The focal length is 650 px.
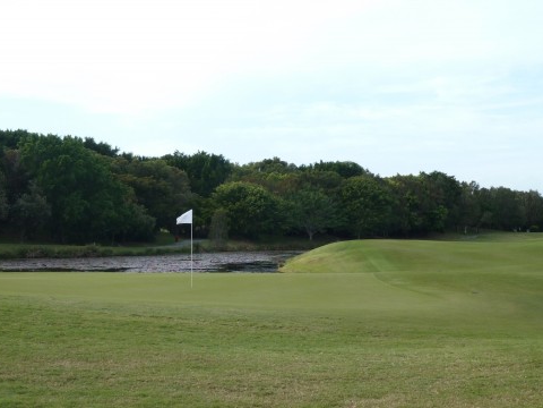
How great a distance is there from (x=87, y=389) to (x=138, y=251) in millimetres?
64893

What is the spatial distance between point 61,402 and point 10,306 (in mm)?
7835

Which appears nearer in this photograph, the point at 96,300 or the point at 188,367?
the point at 188,367

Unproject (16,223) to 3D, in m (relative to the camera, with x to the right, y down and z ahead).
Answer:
(-28.55, 2.22, 73.93)

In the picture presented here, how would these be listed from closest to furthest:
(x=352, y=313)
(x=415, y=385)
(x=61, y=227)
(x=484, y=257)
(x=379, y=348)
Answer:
(x=415, y=385), (x=379, y=348), (x=352, y=313), (x=484, y=257), (x=61, y=227)

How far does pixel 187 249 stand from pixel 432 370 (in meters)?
66.2

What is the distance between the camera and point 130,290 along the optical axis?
25.1 metres

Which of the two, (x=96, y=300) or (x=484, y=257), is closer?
(x=96, y=300)

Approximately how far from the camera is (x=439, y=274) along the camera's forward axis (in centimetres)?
2864

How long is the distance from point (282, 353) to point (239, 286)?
13.9m

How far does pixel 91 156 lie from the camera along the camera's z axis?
80.0 meters

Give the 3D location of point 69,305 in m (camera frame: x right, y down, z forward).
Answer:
(-5.19, 2.60, 16.92)

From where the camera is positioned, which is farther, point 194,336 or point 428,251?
point 428,251

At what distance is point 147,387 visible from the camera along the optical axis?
943 centimetres

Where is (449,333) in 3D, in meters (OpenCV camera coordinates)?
(4.55, 3.31, 16.49)

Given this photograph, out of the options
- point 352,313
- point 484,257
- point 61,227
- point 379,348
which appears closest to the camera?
point 379,348

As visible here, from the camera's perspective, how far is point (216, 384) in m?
9.68

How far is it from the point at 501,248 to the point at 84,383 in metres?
44.0

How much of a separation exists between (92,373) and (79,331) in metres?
3.43

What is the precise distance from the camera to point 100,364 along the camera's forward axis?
1075 centimetres

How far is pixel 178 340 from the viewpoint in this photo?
1336 cm

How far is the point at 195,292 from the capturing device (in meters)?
24.7

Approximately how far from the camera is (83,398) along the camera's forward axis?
28.9 feet
